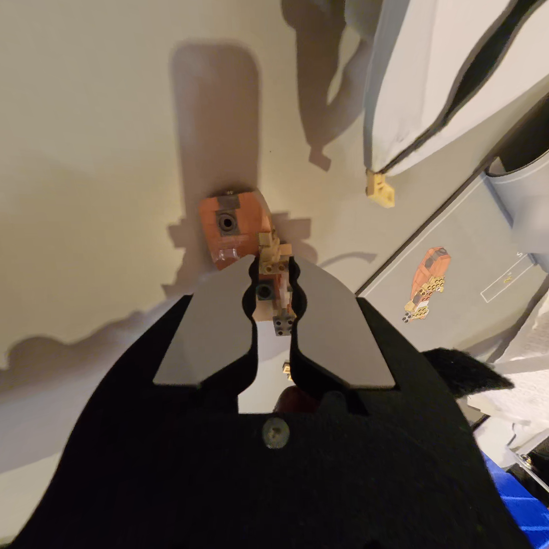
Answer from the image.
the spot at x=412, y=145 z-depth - 76 millimetres
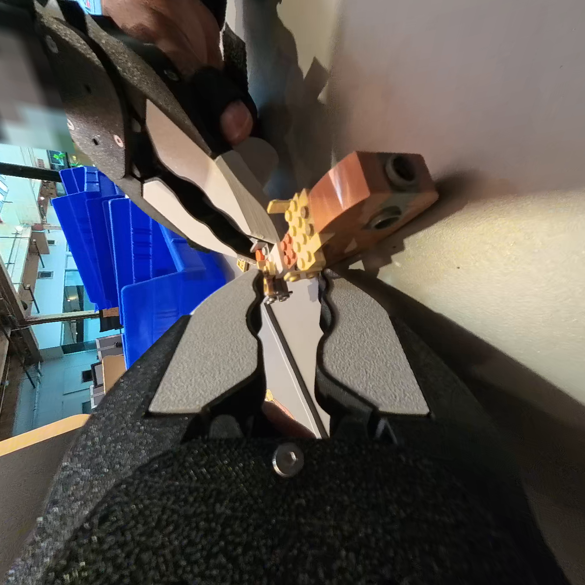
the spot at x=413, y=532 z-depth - 40 millimetres
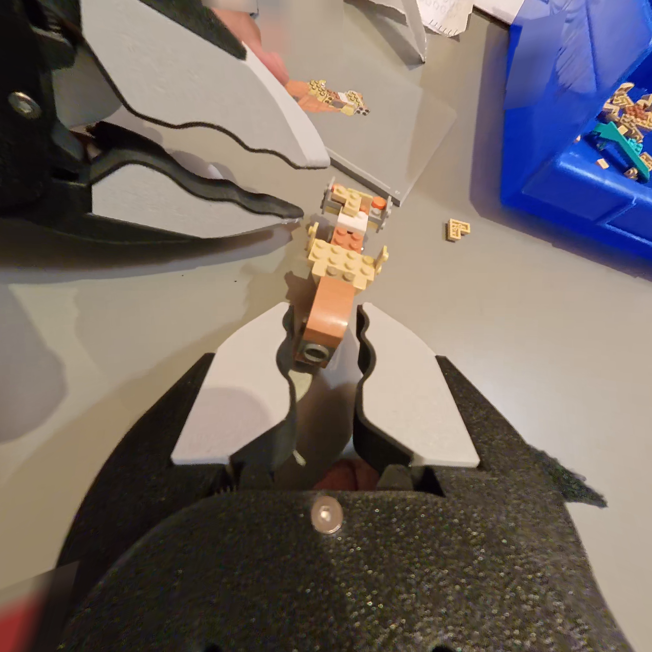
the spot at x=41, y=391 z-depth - 125 millimetres
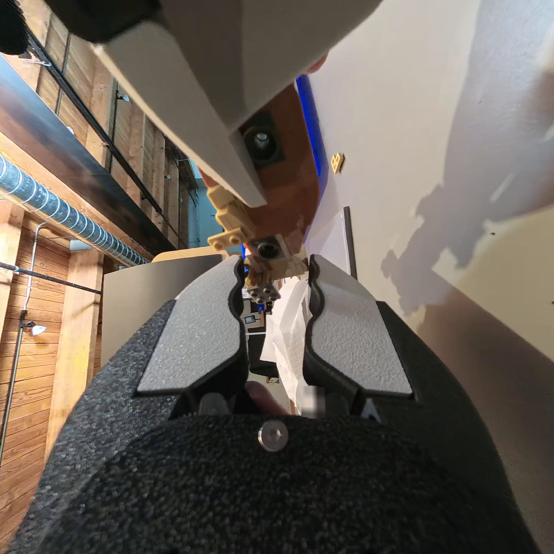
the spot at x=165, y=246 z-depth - 4482 millimetres
